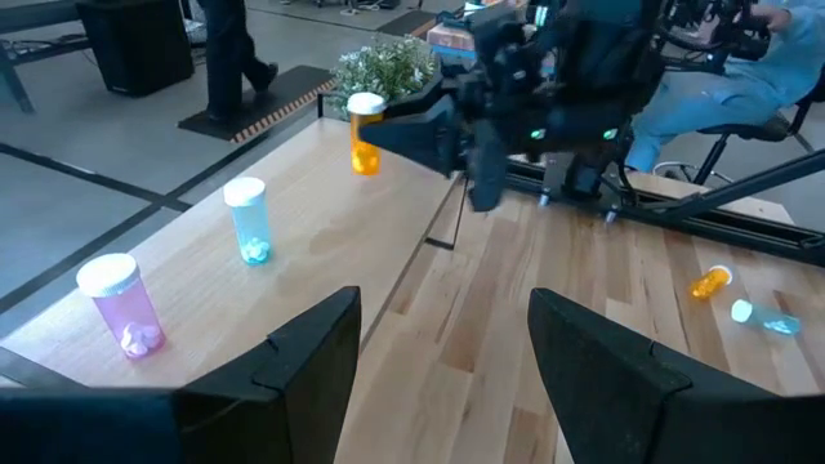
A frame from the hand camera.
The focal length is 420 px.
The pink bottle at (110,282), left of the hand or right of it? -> left
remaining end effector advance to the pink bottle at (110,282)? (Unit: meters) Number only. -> 0.09
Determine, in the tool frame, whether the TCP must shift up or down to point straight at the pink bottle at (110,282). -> down
